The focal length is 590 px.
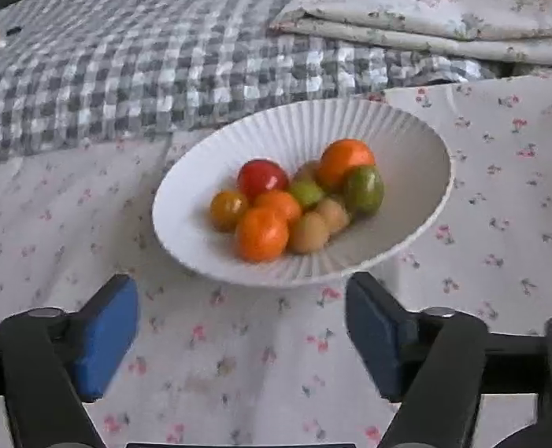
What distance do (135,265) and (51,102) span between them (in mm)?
278

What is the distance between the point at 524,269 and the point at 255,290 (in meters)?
0.174

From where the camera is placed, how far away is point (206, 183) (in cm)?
45.3

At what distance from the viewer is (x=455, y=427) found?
66 millimetres

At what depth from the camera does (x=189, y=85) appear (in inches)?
22.60

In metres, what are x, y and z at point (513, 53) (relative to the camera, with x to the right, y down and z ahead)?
(0.217, -0.149, 0.485)

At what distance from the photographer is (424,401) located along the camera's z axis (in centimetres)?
7.3

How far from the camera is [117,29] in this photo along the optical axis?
692 millimetres

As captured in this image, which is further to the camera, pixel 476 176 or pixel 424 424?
pixel 476 176

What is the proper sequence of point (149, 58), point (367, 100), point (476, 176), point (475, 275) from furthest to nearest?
point (149, 58) > point (367, 100) > point (476, 176) > point (475, 275)

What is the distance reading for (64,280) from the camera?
43.5cm

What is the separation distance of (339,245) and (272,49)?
0.889 ft

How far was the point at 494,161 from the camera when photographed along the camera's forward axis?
42.4cm

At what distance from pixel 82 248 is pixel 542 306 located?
1.133 ft

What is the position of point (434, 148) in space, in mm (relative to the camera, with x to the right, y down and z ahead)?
(114, -52, 408)

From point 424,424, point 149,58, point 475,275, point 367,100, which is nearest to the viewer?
point 424,424

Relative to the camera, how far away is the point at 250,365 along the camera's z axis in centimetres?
34.2

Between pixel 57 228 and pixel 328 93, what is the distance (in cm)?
27.6

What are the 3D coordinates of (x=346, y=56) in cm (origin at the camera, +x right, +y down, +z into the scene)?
(6.9, -16.0, 54.7)

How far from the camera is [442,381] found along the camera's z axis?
7.7 centimetres

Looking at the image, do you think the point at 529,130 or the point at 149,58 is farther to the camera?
the point at 149,58

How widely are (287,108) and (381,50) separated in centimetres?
12.4

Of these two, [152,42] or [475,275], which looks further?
[152,42]
